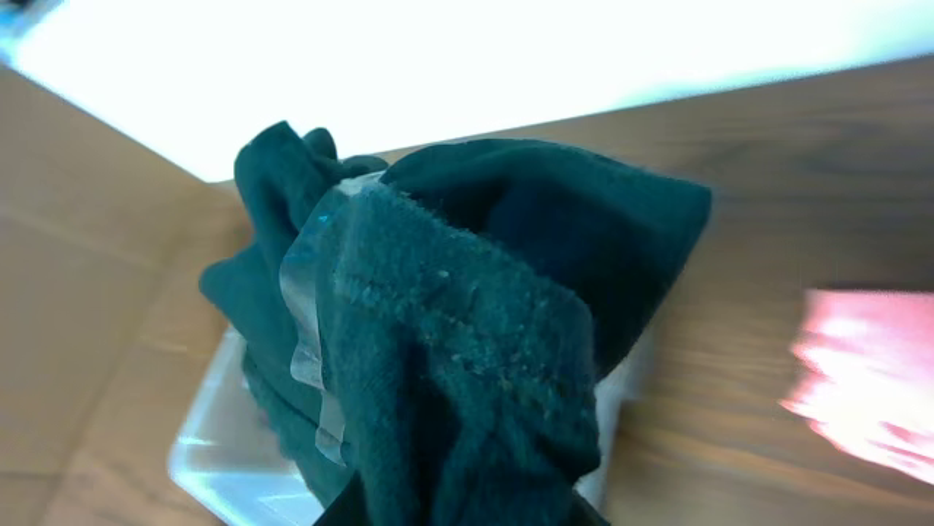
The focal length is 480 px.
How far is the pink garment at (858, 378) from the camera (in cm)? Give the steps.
True size ≈ 10.5 cm
Edge pixels: (858, 292), (858, 456)
Size in the image = 456 - 292 = 164 px
Depth = focal length × true size / size in the image = 480 × 10.5 / 164 = 30.7 cm
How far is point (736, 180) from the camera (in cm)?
41.5
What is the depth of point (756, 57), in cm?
42.4
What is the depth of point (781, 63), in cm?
42.4
